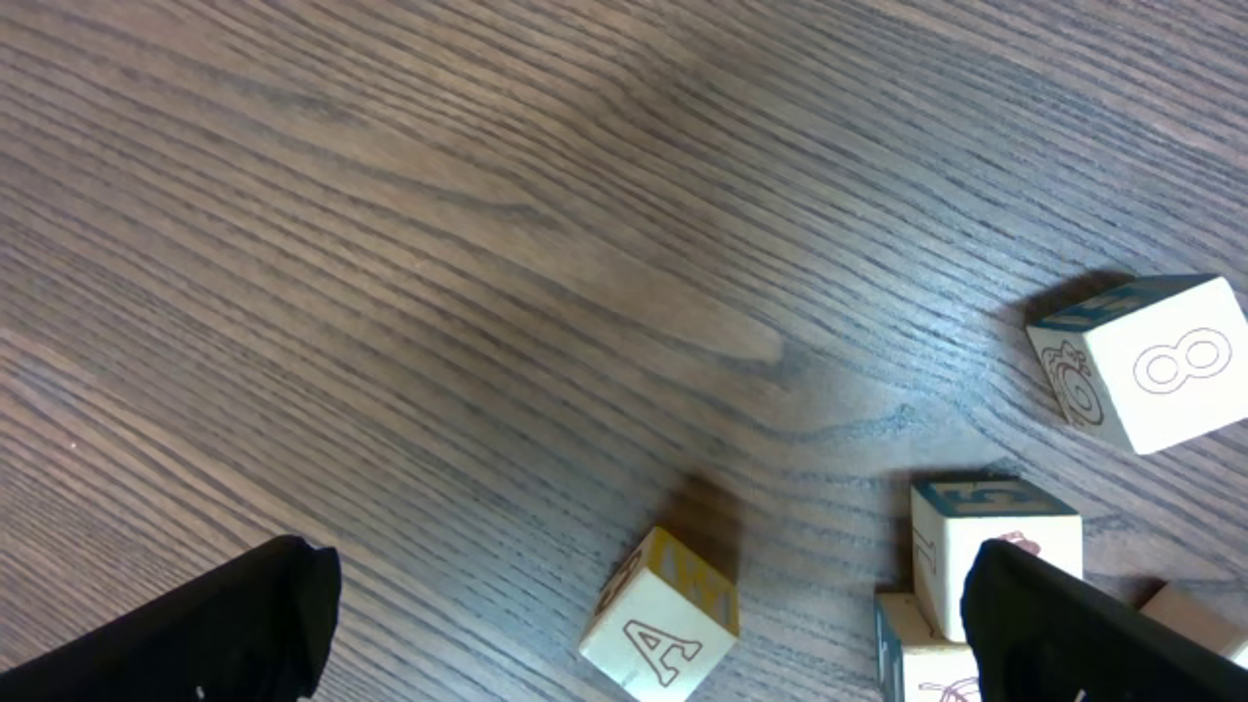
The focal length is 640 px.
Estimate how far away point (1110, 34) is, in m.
0.160
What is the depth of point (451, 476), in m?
0.198
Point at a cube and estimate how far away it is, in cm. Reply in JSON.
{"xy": [1141, 351], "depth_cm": 13.7}
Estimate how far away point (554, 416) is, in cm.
19.1
